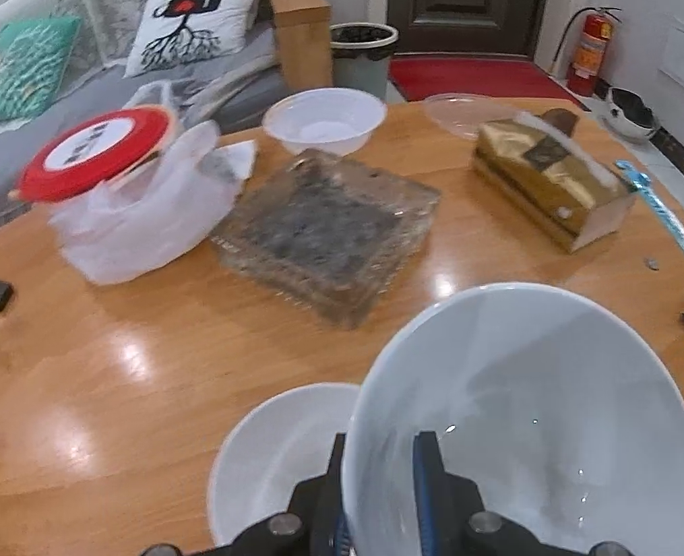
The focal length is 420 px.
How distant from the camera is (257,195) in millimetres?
366

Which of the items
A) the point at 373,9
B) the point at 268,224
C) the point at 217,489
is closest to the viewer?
the point at 217,489

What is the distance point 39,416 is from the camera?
0.281 metres

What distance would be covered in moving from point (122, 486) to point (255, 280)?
199mm

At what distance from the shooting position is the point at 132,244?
12.61 inches

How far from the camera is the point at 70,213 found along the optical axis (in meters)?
0.302

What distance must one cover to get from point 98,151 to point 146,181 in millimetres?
66

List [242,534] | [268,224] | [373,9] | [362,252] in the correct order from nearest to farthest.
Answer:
[242,534] < [362,252] < [268,224] < [373,9]

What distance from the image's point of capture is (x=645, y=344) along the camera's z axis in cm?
11.1

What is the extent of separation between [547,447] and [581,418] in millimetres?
17

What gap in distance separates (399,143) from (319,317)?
0.861ft

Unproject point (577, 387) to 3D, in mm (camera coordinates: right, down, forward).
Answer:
(87, 39, 131)

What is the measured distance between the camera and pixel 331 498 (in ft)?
0.278

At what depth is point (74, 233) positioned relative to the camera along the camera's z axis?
1.011 ft

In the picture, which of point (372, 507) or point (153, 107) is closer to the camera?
point (372, 507)

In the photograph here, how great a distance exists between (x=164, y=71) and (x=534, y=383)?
4.162 feet

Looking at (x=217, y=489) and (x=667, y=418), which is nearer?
(x=667, y=418)

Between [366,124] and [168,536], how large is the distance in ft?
1.528

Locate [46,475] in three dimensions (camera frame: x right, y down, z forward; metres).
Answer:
(-0.252, 0.148, 0.247)

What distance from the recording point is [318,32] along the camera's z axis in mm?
825

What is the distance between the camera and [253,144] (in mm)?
460

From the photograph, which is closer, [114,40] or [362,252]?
[362,252]

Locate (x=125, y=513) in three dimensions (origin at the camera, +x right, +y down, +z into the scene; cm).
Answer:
(-16.3, 16.0, 23.1)
